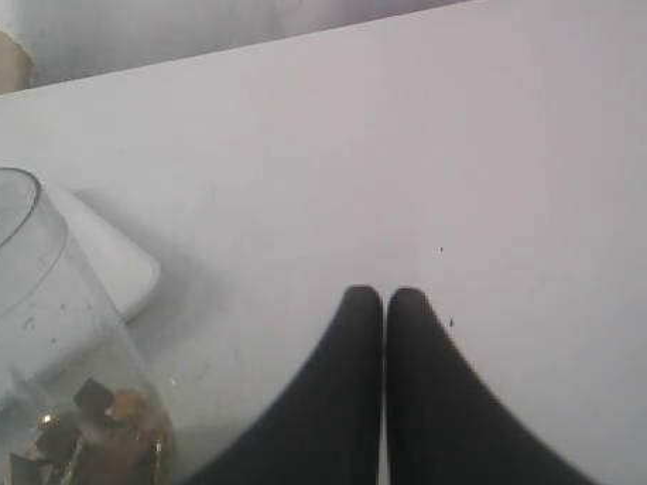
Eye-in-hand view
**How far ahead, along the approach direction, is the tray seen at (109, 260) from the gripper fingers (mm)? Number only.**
351

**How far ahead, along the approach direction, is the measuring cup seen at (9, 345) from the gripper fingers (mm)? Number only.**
113

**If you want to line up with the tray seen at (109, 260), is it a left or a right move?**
left

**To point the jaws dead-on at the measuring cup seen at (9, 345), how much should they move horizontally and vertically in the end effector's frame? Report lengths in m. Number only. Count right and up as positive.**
-0.130, -0.071

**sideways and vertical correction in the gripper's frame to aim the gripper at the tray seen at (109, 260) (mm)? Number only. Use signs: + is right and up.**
-188, -162

